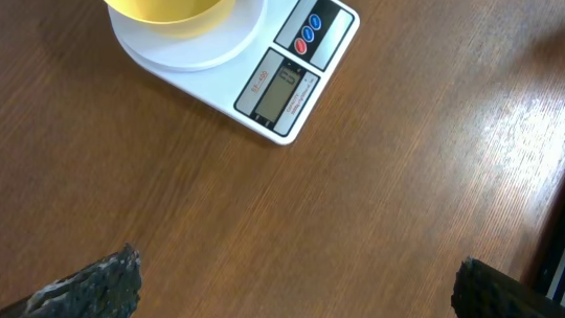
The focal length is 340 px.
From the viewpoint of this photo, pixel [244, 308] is 30.0 centimetres away.
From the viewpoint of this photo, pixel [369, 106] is 32.8 centimetres away.
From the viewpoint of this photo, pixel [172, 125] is 32.7 centimetres away.
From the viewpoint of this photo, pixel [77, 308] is 7.3 centimetres away.
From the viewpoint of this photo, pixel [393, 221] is 31.0 centimetres away.
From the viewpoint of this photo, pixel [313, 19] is 32.1 centimetres away.
